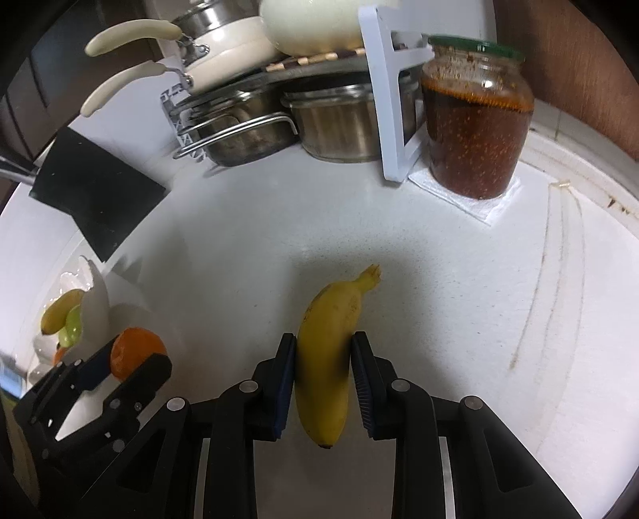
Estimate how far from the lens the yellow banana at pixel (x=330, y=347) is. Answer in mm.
110 mm
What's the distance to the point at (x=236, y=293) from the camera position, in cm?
19.0 cm
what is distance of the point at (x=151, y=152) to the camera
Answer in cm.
36.1 cm
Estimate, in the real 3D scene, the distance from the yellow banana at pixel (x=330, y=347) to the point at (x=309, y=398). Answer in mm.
26 mm
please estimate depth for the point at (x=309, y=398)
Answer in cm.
10.2 cm
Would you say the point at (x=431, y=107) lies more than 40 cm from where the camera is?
no
